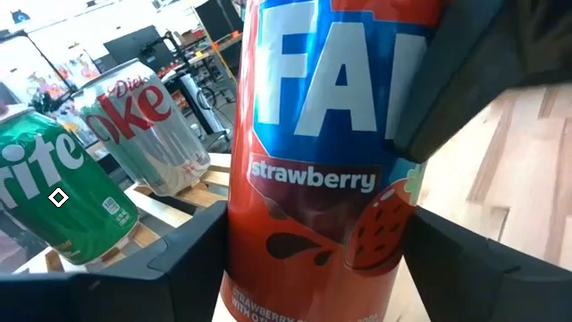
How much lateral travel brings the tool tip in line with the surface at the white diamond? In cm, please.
Left by 17.6 cm
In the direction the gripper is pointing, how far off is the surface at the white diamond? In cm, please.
8.8 cm
